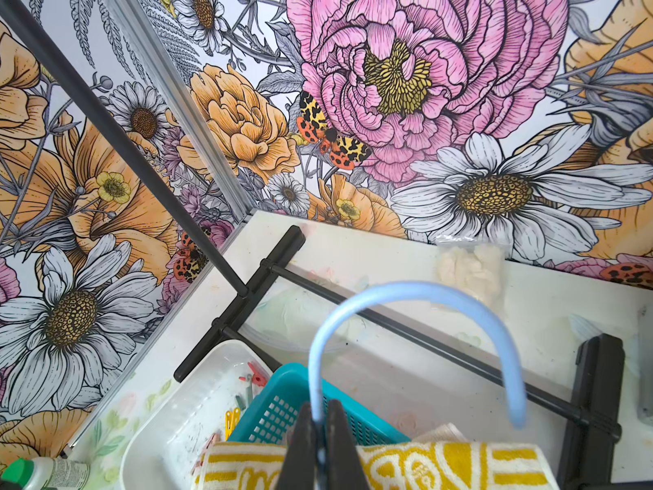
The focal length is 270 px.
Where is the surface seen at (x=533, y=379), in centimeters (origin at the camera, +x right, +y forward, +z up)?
(29.6, 39.4, -18.0)

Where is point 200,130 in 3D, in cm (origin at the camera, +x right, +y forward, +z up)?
(-30.4, 66.2, 25.6)

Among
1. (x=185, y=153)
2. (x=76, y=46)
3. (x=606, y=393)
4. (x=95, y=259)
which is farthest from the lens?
(x=185, y=153)

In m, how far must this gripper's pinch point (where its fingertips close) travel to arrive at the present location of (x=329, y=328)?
0.03

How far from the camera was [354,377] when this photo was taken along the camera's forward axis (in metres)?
0.45

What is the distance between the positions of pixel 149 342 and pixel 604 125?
0.87 metres

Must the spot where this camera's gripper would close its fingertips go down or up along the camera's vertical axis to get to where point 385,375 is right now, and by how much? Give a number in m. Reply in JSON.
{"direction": "down", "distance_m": 0.144}

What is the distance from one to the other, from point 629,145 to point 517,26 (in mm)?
186

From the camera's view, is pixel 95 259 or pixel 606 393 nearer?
pixel 606 393

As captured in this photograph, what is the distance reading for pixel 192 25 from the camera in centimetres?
49.3

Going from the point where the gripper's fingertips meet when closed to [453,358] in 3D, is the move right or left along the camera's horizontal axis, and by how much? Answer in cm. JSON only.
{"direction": "right", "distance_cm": 19.1}

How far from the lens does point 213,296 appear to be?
2.077 feet

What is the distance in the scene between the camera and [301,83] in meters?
0.47

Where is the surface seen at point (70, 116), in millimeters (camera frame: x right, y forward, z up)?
(-444, 470, 206)

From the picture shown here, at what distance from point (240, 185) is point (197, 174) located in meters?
0.12

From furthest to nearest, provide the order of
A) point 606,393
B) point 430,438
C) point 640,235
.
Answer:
point 640,235
point 606,393
point 430,438

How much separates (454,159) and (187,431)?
2.015 ft

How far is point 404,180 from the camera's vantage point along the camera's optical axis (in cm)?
51.6

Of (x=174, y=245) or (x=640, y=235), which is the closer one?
(x=640, y=235)

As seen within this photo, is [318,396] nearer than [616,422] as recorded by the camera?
Yes

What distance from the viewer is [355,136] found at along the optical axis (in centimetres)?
49.6

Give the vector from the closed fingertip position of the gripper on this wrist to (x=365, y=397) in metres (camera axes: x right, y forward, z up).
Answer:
(0.063, 0.334, -0.171)

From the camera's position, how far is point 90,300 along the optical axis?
536 millimetres

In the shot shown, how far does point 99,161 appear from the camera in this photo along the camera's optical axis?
1.692 feet

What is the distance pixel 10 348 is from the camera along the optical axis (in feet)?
1.47

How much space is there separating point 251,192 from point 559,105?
66.6 centimetres

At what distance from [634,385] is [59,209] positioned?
3.007 feet
